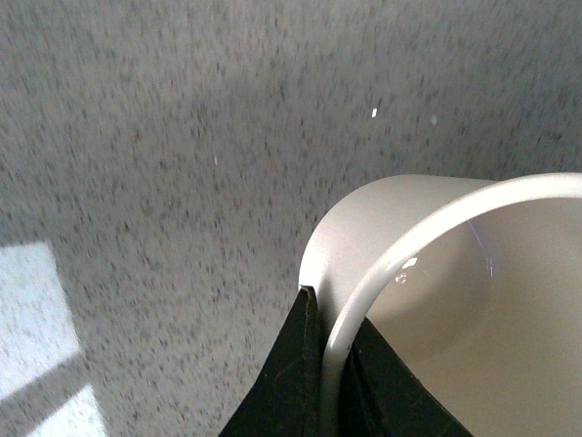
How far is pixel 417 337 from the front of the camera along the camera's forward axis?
16.3cm

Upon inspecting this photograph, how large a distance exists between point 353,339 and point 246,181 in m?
0.146

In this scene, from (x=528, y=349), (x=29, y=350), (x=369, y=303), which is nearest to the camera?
(x=369, y=303)

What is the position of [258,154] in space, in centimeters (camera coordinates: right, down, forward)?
(-1.8, -3.4, 21.2)

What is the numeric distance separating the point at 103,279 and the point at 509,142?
23.4 cm

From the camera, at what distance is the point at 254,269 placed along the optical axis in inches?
8.28

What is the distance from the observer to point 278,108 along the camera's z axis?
8.38 inches

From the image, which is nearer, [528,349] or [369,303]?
[369,303]

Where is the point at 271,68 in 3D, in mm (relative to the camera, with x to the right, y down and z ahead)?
(-10, -82, 214)

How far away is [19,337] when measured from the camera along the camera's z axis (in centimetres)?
20.9

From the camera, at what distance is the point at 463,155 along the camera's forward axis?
21.2cm

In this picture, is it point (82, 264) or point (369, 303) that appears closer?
point (369, 303)

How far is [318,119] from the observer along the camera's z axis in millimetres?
212

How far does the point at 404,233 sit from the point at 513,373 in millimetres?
100

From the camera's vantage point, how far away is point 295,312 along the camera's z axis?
0.287 ft

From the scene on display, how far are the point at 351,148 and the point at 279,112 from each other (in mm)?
43

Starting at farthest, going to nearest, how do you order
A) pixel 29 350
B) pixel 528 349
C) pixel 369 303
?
1. pixel 29 350
2. pixel 528 349
3. pixel 369 303

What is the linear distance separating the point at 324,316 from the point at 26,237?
0.649 feet

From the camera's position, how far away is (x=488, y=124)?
0.213 meters

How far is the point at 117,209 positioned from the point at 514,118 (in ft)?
0.729

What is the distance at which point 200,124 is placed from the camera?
0.697ft

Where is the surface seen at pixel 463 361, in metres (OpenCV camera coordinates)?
(0.067, 0.055, 0.151)

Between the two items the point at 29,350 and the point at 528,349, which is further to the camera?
the point at 29,350
